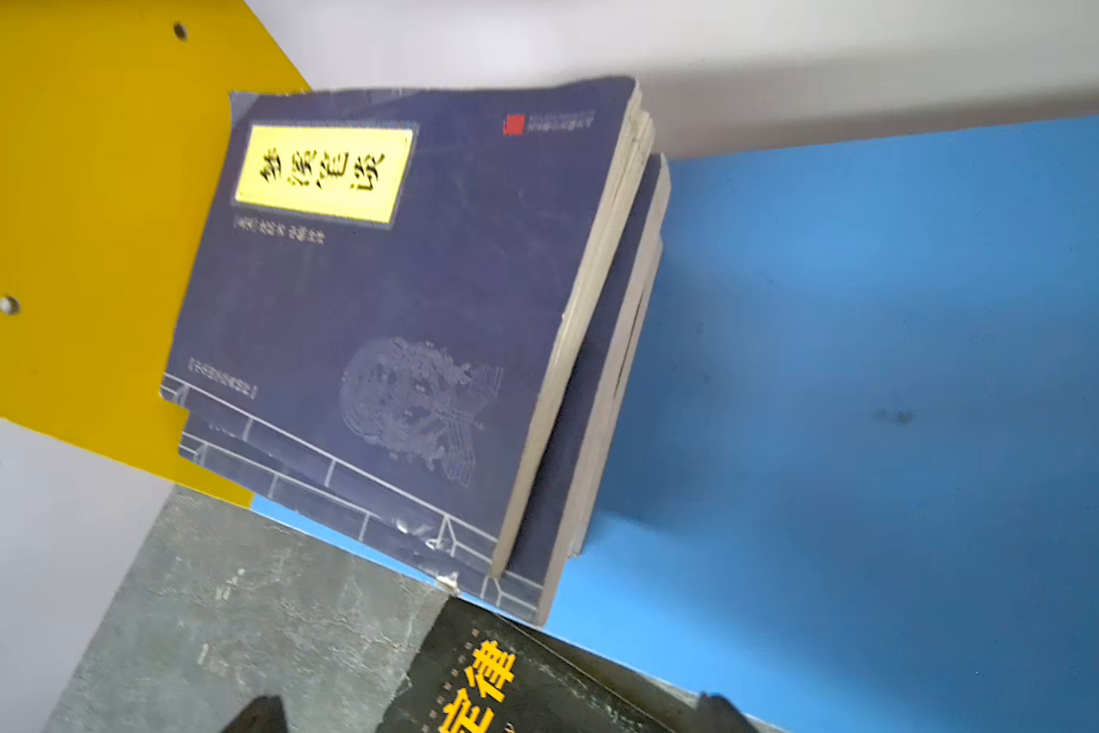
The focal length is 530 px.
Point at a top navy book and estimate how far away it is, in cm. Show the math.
Pixel: (401, 219)
Opposite edges: (322, 477), (440, 91)
Span in pixels = √((440 − 322)² + (477 − 91)²) = 404 px
Real span ≈ 13.4 cm
Depth = focal length × real span ÷ span in pixels = 530 × 13.4 ÷ 404 = 17.6 cm
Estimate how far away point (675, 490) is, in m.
0.186
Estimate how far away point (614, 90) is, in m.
0.152
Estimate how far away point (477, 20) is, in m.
0.414
